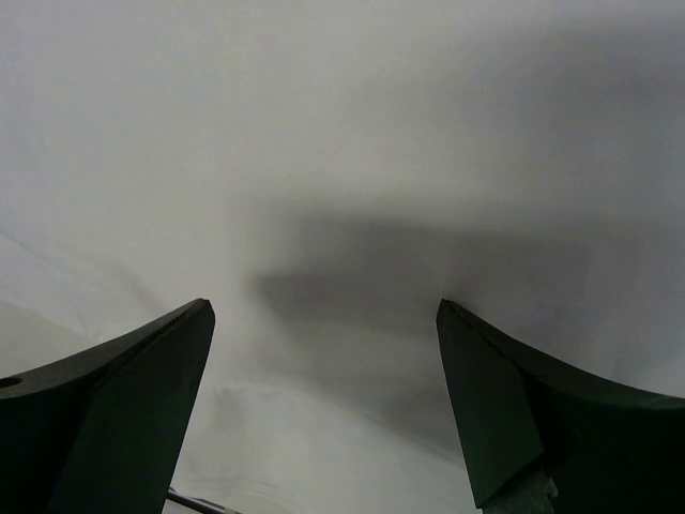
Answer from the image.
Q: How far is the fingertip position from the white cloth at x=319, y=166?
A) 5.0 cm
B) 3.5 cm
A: A) 5.0 cm
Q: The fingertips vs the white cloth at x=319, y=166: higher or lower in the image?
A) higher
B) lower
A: B) lower
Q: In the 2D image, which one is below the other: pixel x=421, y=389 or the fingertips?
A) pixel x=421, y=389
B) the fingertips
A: A) pixel x=421, y=389
